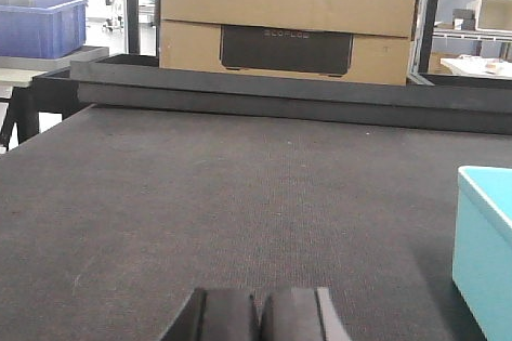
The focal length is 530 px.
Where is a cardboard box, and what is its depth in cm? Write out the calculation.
Location: (287, 12)
Edges: (159, 6), (414, 25)
Span in the image = √((414 - 159)² + (25 - 6)²) = 256 px
Real span ≈ 47.3 cm
Distance = focal length · real span / span in the image = 530 · 47.3 / 256 = 97.9 cm
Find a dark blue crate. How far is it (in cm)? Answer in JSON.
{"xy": [15, 28], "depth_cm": 152.9}
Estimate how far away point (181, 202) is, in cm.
60.4
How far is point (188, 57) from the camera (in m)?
0.992
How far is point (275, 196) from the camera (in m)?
0.637
